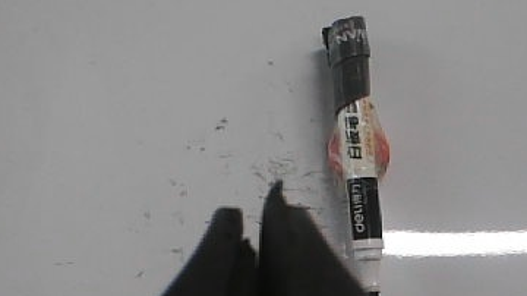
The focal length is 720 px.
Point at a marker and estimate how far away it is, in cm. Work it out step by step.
Pixel: (359, 150)
Endpoints: (330, 160), (388, 157)
Apparent size = √((388 - 330)² + (160 - 157)²) = 58 px
Physical size ≈ 2.8 cm
Depth = focal length · physical size / apparent size = 720 · 2.8 / 58 = 34.8 cm
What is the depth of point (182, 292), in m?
0.084
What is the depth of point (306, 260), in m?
0.093
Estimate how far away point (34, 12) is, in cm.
39.2
